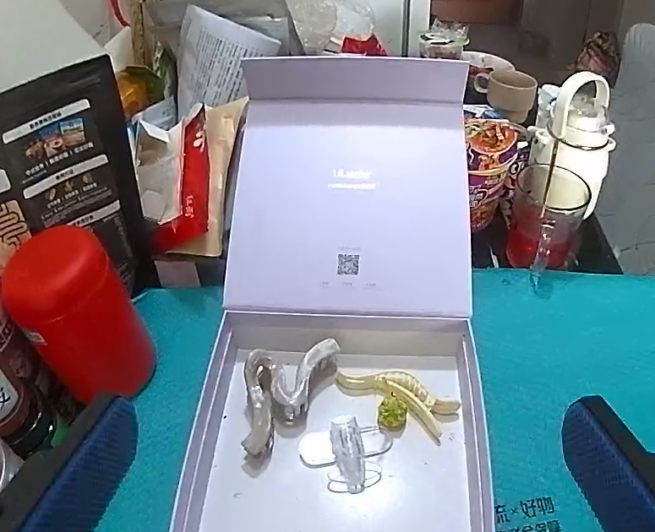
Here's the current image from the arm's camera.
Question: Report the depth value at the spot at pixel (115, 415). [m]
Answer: 0.100 m

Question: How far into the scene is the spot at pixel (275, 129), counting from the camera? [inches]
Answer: 20.1 in

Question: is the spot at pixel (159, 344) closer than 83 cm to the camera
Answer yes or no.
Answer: yes

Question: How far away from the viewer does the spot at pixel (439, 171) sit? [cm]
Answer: 48.5 cm

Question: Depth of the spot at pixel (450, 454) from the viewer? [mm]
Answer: 408 mm

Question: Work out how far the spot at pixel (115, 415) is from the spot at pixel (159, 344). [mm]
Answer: 428 mm

